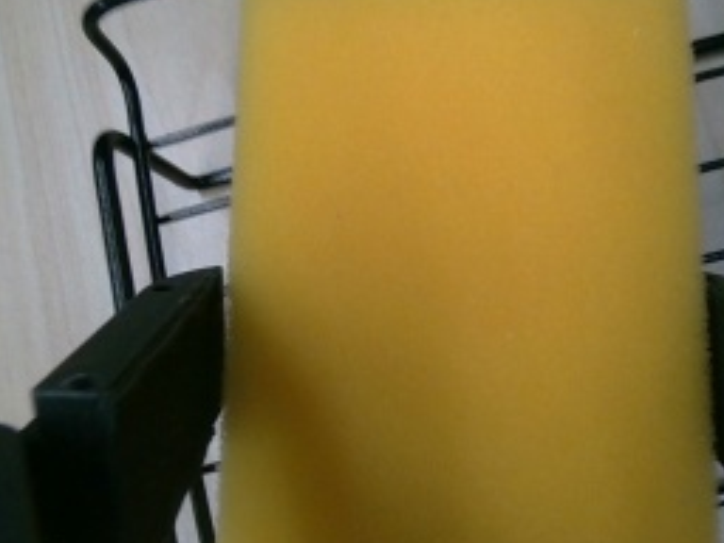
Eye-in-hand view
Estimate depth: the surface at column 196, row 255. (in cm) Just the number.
16.8
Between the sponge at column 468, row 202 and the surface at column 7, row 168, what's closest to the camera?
sponge at column 468, row 202
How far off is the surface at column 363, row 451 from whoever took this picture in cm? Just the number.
7.4
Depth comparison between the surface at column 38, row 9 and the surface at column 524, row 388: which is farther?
surface at column 38, row 9
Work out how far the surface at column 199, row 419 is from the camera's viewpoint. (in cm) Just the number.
8.2
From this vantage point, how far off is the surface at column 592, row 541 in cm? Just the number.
7.0
